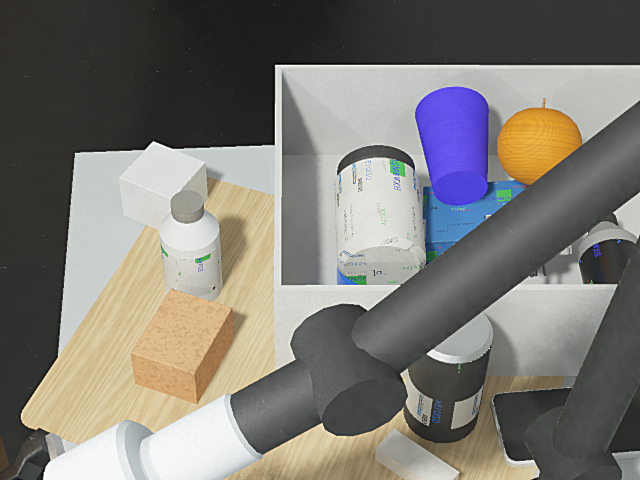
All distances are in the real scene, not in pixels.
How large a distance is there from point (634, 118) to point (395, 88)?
596 millimetres

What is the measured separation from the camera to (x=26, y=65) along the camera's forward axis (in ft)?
8.23

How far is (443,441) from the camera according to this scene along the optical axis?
3.536 ft

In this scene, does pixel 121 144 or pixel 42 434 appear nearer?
pixel 42 434

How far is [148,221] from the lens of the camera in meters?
1.25

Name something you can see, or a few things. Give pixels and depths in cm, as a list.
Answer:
- cup [455, 143]: 117.6 cm
- bottle [191, 247]: 112.8 cm

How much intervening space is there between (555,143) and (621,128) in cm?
45.9

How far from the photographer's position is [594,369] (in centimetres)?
85.9

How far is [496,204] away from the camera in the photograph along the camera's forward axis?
1193mm

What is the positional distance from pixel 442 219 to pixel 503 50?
145.1 centimetres

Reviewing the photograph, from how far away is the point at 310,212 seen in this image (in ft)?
4.17

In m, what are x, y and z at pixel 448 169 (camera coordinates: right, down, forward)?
(0.120, -0.066, 1.165)

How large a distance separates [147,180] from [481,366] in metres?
0.40

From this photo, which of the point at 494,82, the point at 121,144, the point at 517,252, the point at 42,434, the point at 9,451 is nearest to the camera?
the point at 517,252

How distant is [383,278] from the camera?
1.15 m

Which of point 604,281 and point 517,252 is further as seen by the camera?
point 604,281

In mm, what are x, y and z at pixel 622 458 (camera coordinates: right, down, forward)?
(262, 189, 1080)

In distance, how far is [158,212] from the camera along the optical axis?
1235 mm
